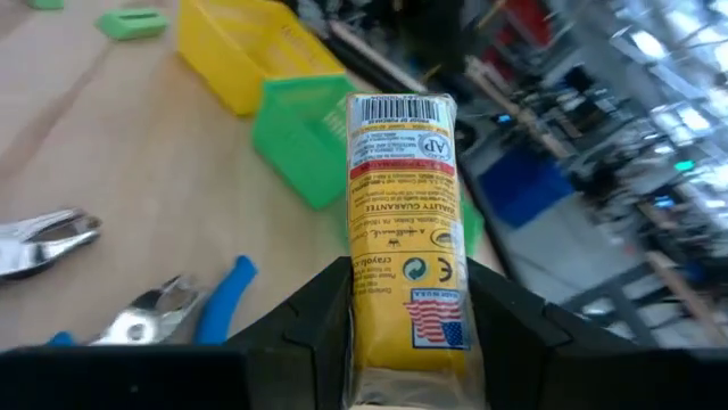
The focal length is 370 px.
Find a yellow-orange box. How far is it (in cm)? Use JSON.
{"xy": [404, 216], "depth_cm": 9.2}
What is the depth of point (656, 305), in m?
2.648
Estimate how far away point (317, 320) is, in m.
0.067
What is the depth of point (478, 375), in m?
0.081
